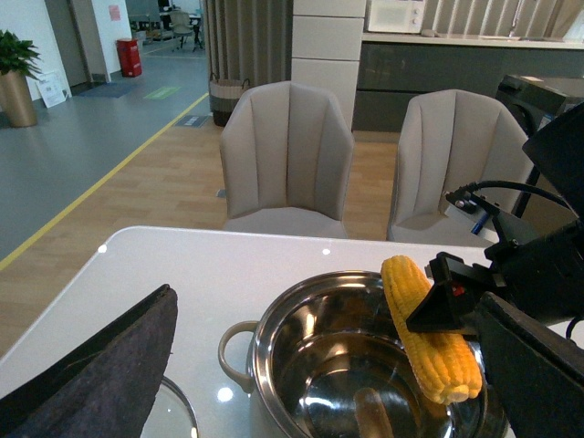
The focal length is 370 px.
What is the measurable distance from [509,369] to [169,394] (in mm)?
466

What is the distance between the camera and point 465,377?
0.26m

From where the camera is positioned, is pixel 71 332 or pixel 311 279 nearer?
pixel 311 279

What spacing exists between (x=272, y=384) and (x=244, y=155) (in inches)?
43.15

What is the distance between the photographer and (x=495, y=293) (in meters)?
0.25

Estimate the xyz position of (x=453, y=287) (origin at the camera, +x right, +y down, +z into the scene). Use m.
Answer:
(0.114, 0.045, 0.256)

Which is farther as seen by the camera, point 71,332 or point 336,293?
point 71,332

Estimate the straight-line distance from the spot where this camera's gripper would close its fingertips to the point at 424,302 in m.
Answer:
0.20

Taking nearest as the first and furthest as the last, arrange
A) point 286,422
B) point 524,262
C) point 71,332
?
1. point 524,262
2. point 286,422
3. point 71,332

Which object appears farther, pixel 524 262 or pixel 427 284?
pixel 427 284

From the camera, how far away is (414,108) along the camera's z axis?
4.156ft

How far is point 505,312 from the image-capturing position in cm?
8.8

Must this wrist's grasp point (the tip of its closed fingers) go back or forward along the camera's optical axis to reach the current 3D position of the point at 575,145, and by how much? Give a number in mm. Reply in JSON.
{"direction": "forward", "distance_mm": 100}

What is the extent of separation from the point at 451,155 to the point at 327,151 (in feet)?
1.48

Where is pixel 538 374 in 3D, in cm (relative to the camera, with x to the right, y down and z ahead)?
(5.3, 3.2, 7.7)

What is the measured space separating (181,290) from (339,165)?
80.9 centimetres

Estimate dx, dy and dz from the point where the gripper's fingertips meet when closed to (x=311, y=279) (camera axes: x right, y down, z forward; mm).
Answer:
(16, 45, 332)

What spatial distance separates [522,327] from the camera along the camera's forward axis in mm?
82

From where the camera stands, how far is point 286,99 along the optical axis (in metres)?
1.33

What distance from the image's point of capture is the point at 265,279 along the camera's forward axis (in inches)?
26.28

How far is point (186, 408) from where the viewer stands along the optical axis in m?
0.44

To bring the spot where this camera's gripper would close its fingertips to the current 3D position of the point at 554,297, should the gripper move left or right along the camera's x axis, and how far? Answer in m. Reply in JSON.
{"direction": "right", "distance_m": 0.154}

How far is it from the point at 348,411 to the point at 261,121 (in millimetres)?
1106

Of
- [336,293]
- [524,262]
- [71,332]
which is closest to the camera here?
[524,262]

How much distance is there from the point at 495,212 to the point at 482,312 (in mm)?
215

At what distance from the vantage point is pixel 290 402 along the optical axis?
15.68 inches

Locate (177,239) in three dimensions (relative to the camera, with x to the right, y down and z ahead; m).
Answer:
(-0.240, 0.033, 0.768)
